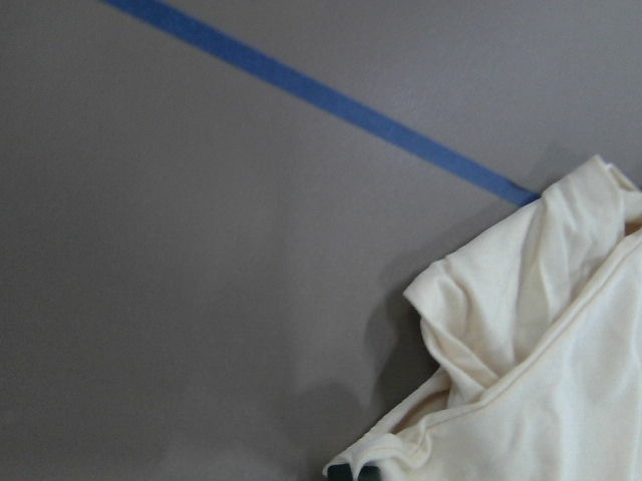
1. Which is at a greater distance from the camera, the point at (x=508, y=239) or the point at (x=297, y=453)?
The point at (x=508, y=239)
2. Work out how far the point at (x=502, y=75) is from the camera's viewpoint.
22.2 cm
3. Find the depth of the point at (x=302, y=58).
18.8 cm
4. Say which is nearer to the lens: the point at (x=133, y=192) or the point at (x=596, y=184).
The point at (x=133, y=192)
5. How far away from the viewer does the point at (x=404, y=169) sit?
19.9 cm
